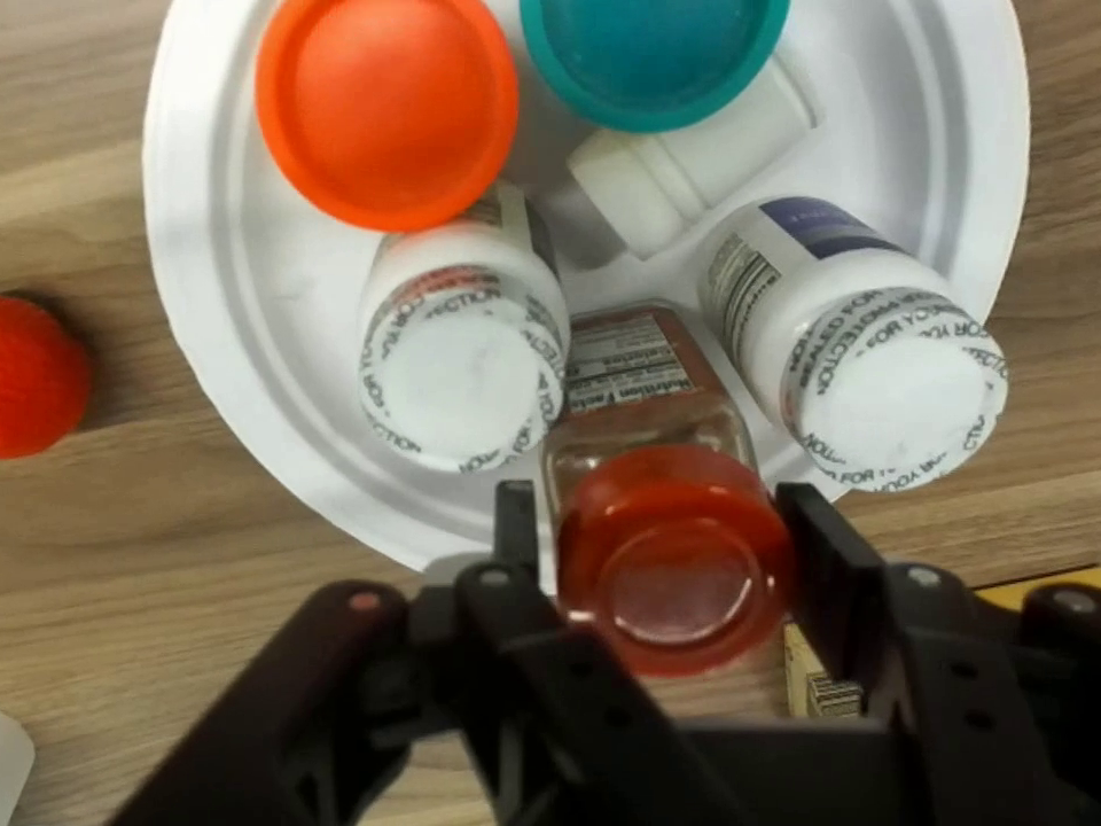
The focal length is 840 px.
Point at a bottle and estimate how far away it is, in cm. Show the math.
Location: (871, 365)
Opposite edges: (768, 417), (921, 264)
Size in the image = √((921 - 768)² + (417 - 264)²) = 216 px
Real size ≈ 4.2 cm
Distance from the camera = focal length · real size / size in the image = 840 · 4.2 / 216 = 16.3 cm
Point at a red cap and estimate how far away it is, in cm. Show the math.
Location: (677, 563)
Opposite edges: (559, 564), (794, 556)
Size in the image = √((794 - 559)² + (564 - 556)²) = 235 px
Real size ≈ 4.2 cm
Distance from the camera = focal length · real size / size in the image = 840 · 4.2 / 235 = 15.0 cm
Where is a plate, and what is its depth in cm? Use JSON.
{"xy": [911, 64], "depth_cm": 20.6}
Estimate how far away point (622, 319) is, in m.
0.226
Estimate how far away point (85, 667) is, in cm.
30.1
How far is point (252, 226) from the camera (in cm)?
21.9
